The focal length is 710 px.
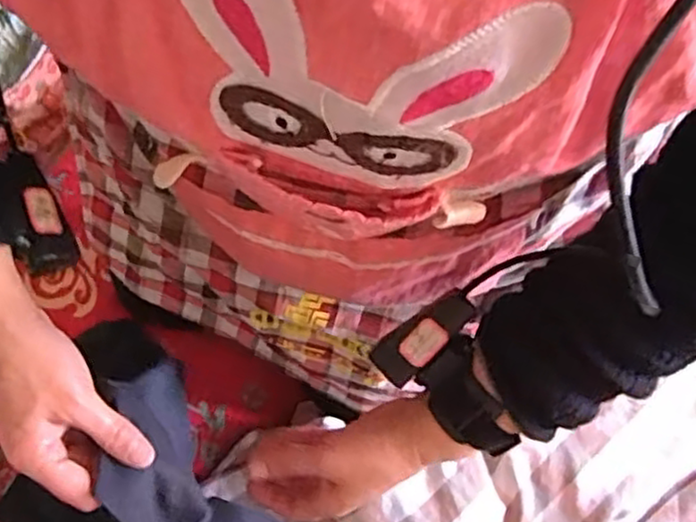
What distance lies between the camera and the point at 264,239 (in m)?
0.461

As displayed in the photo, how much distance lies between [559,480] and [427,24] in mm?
581

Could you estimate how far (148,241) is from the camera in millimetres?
683

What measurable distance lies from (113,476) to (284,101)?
23.2 centimetres

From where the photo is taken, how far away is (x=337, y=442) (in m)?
0.459

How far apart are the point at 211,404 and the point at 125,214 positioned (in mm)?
272

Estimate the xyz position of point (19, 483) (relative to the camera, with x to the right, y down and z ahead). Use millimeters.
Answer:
(-378, 254, 730)

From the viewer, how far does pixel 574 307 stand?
16.29 inches

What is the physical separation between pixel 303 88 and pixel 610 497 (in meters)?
0.570

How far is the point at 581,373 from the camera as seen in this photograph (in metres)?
0.398

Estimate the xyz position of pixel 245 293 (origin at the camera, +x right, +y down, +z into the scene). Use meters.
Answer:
(-0.094, 0.031, 0.617)

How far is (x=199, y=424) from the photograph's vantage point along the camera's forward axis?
79.4 cm

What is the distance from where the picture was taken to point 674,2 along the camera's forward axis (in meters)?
0.210

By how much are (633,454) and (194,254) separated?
0.451 m

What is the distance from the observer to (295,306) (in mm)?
612

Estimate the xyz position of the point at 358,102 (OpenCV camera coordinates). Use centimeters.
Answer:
(0.1, -4.9, 24.5)

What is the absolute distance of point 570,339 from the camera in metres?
0.409
